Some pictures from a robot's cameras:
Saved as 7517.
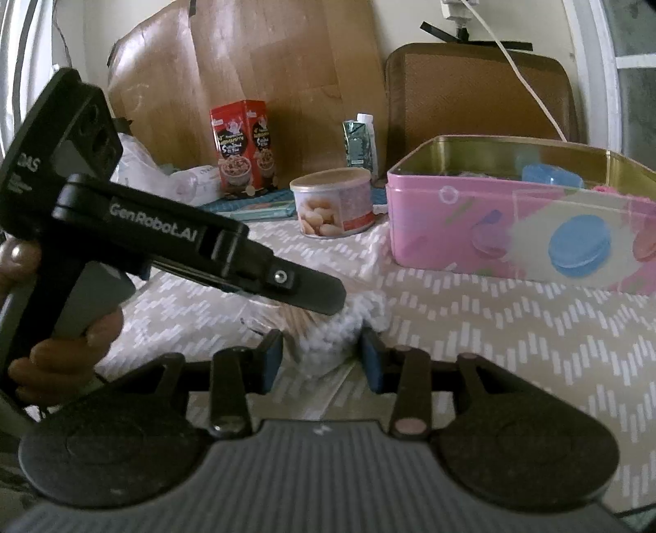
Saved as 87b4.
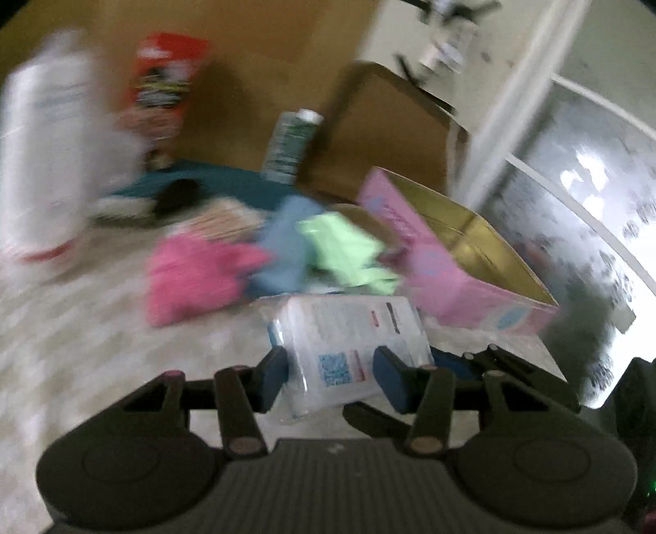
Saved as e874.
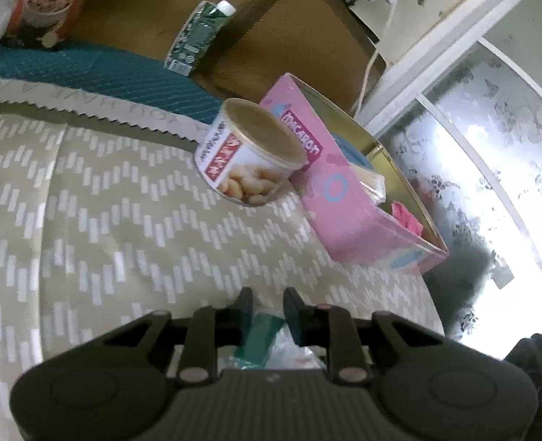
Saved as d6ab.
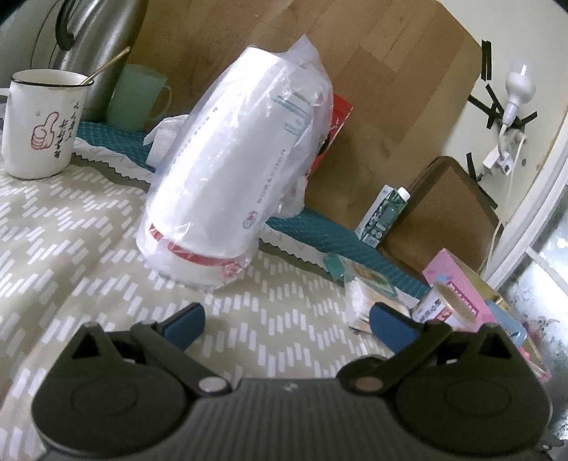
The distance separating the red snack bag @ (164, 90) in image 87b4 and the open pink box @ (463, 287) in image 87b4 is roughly 40 cm.
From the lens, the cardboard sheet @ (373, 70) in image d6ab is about 38 cm away.
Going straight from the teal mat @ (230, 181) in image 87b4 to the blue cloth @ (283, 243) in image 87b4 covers 21 cm.
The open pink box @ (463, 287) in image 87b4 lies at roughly 29 cm from the camera.
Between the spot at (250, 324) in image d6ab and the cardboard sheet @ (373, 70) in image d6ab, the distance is 46 cm.
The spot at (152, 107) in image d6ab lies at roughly 35 cm from the camera.
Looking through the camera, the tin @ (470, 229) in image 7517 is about 18 cm away.
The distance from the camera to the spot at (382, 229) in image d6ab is 48 cm.
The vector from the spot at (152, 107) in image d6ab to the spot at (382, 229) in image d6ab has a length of 46 cm.
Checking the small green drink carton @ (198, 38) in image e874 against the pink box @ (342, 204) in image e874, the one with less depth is the pink box.
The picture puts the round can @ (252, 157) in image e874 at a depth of 19 cm.
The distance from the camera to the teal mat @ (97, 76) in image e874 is 20 cm.
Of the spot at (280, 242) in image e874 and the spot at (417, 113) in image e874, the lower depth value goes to the spot at (280, 242) in image e874.
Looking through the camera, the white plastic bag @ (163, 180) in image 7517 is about 40 cm away.
